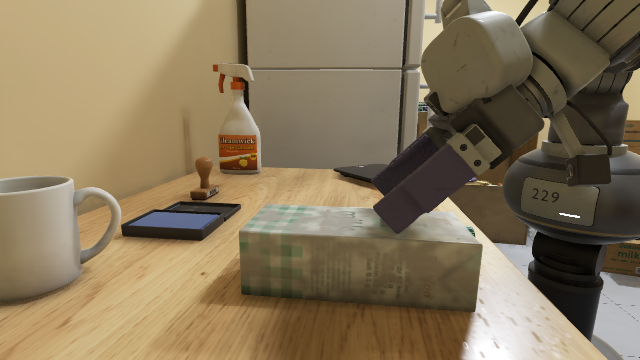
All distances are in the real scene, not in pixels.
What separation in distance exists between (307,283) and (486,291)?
0.167 meters

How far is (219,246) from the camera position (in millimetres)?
411

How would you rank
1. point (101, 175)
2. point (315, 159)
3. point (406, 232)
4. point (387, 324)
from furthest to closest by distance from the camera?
point (315, 159)
point (101, 175)
point (406, 232)
point (387, 324)

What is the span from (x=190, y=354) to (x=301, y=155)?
1.033m

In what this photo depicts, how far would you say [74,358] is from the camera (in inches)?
8.89

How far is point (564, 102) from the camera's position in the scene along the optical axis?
26.2cm

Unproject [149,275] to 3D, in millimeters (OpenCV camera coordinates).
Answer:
(-170, 95, 338)

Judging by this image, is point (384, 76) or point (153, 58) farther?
point (384, 76)

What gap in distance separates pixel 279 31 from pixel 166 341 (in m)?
1.113

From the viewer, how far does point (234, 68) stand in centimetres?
81.3

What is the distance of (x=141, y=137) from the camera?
698 millimetres

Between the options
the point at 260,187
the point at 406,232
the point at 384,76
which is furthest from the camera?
the point at 384,76

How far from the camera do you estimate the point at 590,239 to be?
0.762 m

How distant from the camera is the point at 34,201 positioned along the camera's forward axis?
0.922 ft

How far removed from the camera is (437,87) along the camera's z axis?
0.276 meters

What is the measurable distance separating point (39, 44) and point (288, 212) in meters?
0.438

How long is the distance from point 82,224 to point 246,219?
22.8 centimetres

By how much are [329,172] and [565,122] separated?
2.136 ft

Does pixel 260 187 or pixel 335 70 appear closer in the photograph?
pixel 260 187

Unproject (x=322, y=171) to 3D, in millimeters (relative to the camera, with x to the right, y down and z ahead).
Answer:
(7, -23, 912)

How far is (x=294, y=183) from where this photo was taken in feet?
2.500

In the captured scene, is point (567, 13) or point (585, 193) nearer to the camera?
point (567, 13)

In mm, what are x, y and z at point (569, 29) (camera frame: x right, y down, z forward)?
(190, -115, 259)
